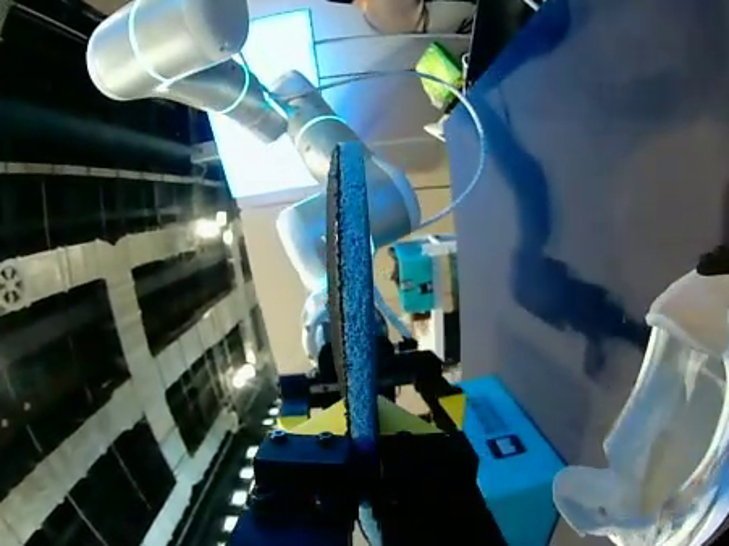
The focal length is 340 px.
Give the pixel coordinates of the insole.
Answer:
(351,277)

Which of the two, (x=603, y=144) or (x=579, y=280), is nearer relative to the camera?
(x=603, y=144)

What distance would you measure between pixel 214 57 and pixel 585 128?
0.408m

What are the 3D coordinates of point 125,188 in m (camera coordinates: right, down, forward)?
(-3.462, -1.206, 3.954)

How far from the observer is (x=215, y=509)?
13.841 feet

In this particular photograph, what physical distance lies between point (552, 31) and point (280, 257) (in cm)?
225.0

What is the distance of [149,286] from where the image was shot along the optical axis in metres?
4.379

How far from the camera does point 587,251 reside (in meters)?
0.346

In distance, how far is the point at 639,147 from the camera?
8.88 inches

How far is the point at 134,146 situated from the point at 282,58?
13.661 ft

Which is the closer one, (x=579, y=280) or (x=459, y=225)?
(x=579, y=280)

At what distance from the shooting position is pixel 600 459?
0.301 metres

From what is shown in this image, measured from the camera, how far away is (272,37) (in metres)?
1.368

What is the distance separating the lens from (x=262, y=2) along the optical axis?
1.665 m

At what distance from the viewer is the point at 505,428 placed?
51.0 cm

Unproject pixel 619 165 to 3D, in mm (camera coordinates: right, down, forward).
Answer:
(257, -107, 261)

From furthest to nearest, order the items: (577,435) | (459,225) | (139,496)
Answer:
(139,496) → (459,225) → (577,435)

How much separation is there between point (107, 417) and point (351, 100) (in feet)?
14.320
